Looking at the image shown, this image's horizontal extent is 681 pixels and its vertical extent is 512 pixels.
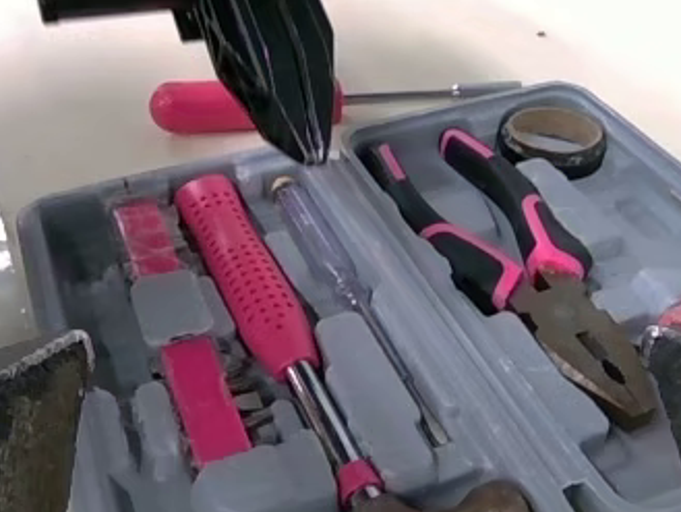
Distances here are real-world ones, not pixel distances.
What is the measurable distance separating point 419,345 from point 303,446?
5.1 cm

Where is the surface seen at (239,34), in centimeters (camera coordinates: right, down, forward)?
(-2.9, -6.3, 23.5)

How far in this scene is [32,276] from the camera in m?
0.268

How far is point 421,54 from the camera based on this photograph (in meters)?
0.425

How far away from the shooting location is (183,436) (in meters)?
0.221

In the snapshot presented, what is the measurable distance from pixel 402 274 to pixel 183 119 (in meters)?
0.146

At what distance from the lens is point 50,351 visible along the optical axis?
0.086 metres

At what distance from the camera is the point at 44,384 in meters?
0.083

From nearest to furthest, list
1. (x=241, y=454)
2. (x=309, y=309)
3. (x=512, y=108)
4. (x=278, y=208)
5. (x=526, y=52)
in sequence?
(x=241, y=454)
(x=309, y=309)
(x=278, y=208)
(x=512, y=108)
(x=526, y=52)

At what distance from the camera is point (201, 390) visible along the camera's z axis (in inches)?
9.19

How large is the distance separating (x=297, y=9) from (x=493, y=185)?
0.370 ft

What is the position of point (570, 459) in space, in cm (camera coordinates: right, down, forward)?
(6.0, 5.4, 21.6)

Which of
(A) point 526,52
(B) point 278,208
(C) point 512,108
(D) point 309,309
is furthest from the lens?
(A) point 526,52

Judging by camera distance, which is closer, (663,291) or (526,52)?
(663,291)

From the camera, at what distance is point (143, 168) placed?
343mm

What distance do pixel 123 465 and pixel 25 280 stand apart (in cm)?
9.9

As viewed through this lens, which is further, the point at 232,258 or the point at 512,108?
the point at 512,108

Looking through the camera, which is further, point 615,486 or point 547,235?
point 547,235

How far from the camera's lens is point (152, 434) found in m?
0.223

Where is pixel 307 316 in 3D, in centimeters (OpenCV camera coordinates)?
(-1.1, 1.9, 26.3)

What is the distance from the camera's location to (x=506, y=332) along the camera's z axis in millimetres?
255

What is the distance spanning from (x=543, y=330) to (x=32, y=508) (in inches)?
7.93

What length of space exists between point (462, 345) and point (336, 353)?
38 millimetres
